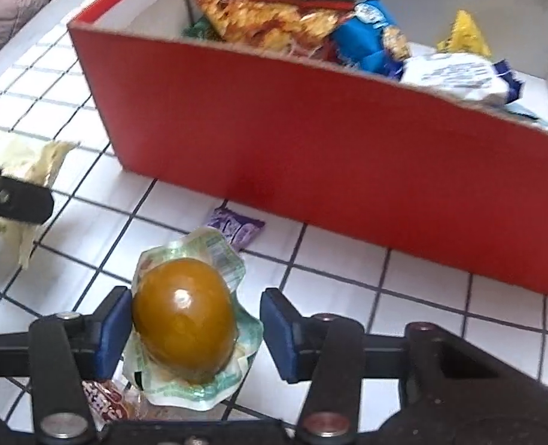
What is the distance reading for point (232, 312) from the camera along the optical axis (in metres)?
0.138

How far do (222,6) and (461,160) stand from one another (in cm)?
18.9

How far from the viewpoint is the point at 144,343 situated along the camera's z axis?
0.439 feet

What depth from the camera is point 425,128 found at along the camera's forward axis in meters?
0.152

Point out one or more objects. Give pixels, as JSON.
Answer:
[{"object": "clear plastic wrapper", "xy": [185, 316]}]

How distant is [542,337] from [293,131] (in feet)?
0.548

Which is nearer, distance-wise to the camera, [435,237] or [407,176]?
[407,176]

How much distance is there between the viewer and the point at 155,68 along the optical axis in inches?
7.14

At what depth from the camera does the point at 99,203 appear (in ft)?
0.839

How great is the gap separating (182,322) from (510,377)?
0.294ft

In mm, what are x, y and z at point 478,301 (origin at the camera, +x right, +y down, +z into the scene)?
(107, 41, 212)

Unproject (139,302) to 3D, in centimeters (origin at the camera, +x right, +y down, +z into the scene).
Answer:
(-4.1, 2.5, 13.2)

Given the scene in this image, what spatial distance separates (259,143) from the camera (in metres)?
0.198

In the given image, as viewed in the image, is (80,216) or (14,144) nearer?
(14,144)

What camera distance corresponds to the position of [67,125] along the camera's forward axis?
0.299 meters

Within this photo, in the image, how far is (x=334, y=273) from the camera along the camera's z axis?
0.226 meters

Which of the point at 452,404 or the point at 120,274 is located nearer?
the point at 452,404

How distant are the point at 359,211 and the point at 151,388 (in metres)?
0.127
